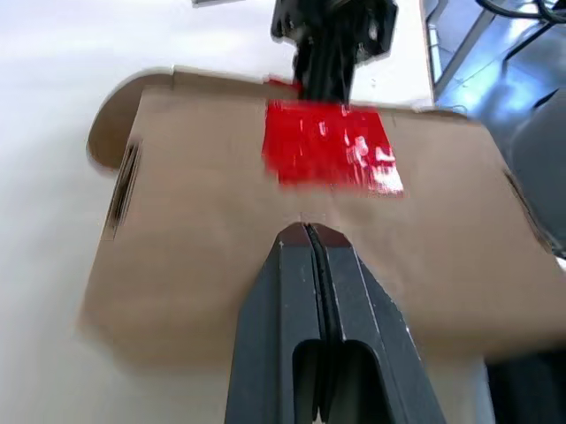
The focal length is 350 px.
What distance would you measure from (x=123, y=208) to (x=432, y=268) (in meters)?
0.100

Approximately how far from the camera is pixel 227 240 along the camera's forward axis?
0.107m

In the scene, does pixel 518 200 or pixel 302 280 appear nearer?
pixel 302 280

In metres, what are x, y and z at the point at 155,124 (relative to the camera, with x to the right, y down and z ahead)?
(-0.048, -0.033, 0.131)

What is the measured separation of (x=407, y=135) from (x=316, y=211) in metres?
0.058

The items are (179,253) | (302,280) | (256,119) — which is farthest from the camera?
(256,119)

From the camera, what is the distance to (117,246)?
0.099 m

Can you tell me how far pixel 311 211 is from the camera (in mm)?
119

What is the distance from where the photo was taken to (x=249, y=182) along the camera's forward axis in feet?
0.402

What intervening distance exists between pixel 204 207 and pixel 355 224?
0.051 m

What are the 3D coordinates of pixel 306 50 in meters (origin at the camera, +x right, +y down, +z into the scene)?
(0.011, -0.079, 0.168)

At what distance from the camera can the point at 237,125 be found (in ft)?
0.456

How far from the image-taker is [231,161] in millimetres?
127

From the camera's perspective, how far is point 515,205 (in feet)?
0.444

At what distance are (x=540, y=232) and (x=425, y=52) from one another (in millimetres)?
232

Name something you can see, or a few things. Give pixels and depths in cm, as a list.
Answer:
- red tape (330, 145): 13.8 cm

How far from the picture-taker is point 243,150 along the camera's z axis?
13.1 centimetres

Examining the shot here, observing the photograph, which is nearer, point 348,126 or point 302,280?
point 302,280
